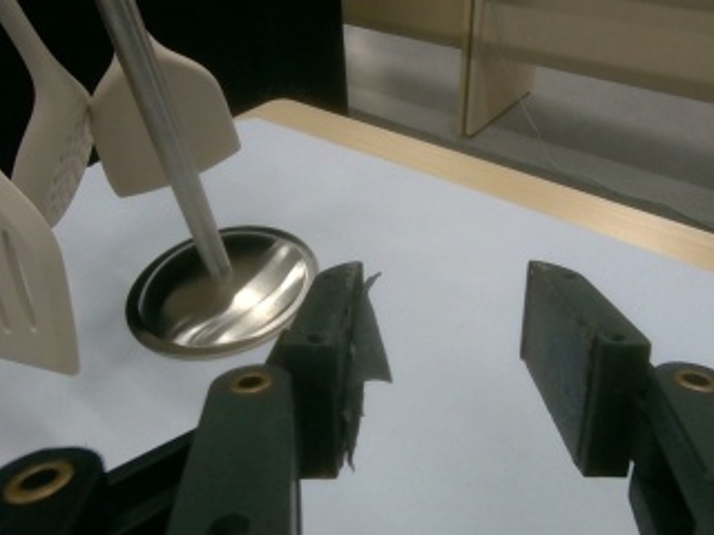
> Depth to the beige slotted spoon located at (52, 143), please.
284 mm
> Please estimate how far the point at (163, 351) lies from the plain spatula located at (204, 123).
161 mm
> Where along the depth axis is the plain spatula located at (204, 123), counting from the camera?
350 mm
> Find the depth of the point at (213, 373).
333 mm
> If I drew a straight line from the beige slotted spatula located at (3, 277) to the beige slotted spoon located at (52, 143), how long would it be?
104 mm
